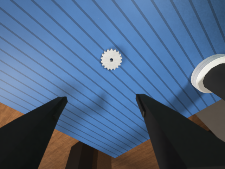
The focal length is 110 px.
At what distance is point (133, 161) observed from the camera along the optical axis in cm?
231.4

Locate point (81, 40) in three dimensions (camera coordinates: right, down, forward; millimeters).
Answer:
(-60, -84, 205)

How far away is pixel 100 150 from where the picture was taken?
1.297 feet

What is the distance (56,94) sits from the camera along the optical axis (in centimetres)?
26.4

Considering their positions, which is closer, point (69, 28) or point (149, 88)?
point (69, 28)

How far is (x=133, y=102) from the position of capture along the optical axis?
0.287 metres

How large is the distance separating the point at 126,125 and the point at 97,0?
31.3 centimetres

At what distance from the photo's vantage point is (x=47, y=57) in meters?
0.219

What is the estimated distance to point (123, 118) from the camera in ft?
1.038

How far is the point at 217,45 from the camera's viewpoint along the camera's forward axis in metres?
0.220

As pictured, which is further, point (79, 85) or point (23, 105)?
point (23, 105)

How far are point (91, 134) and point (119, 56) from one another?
0.268 metres

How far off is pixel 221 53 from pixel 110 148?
416mm

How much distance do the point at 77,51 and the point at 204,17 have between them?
0.244 m

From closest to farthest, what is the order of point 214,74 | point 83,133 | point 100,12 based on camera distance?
point 100,12, point 214,74, point 83,133

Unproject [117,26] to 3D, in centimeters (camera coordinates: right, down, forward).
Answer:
(0.9, -10.6, 19.6)

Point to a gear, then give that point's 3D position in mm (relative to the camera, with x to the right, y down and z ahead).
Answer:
(109, 56), at (-6, -56, 213)

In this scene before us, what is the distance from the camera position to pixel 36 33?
19.6 centimetres
